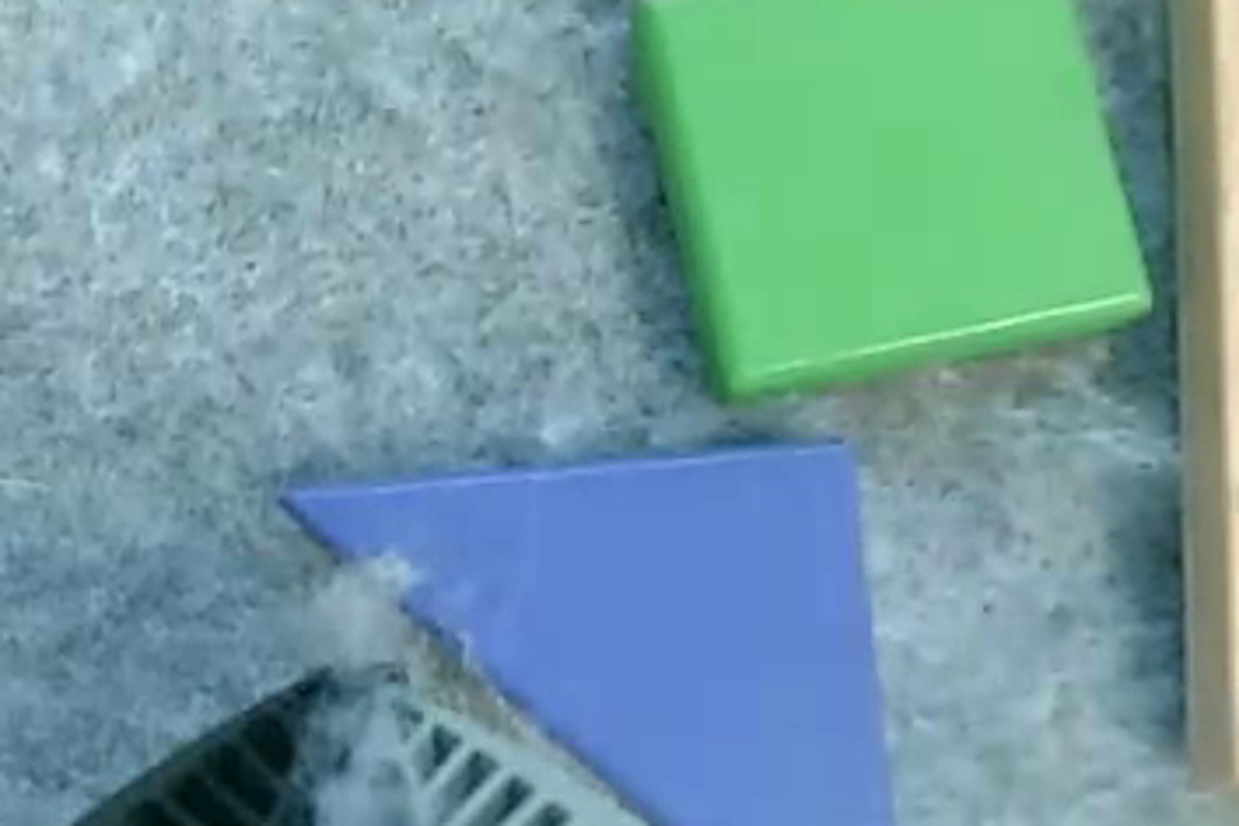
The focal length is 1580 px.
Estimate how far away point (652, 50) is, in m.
0.13
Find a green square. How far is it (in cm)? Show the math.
Location: (894, 187)
Edge pixels: (673, 205), (1101, 115)
Size in the image = sqrt((1101 - 673)^2 + (205 - 115)^2) = 437 px
Actual size: about 3.5 cm
Depth = focal length * actual size / size in the image = 1580 * 3.5 / 437 = 12.7 cm
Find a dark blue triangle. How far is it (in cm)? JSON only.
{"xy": [670, 607], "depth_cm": 12.7}
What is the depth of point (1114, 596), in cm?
13.3
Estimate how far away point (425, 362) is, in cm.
14.0
